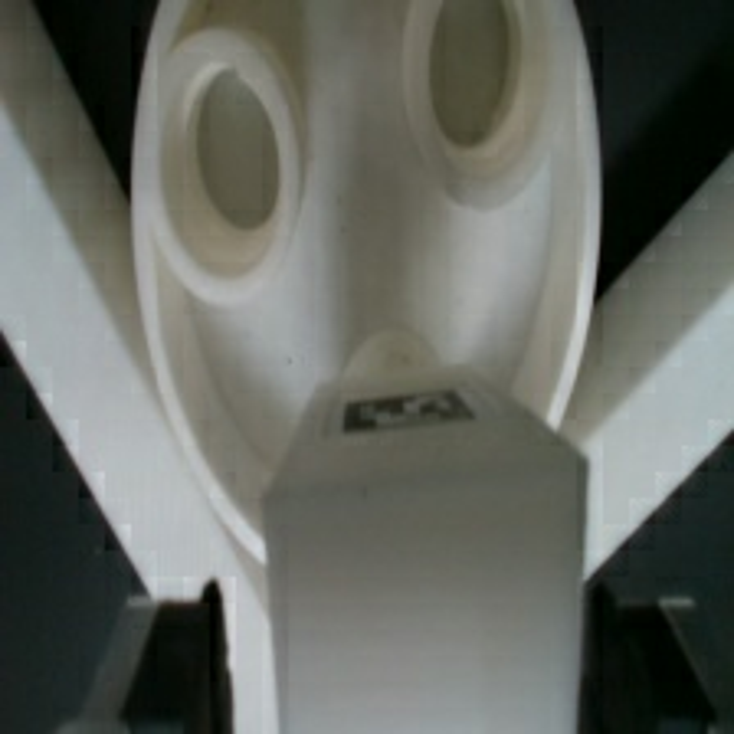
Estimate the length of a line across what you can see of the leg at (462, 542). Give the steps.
True size ≈ 3.6 cm
Edge pixels: (267, 542), (581, 542)
Size in pixels = 581 − 267 = 314 px
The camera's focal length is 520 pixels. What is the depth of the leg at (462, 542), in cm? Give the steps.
Depth = focal length × true size ÷ size in pixels = 520 × 3.6 ÷ 314 = 6.0 cm
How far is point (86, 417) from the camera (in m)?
0.119
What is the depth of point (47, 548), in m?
0.157
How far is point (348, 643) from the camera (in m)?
0.061
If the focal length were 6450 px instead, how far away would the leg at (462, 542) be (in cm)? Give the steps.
Depth = focal length × true size ÷ size in pixels = 6450 × 3.6 ÷ 314 = 73.9 cm
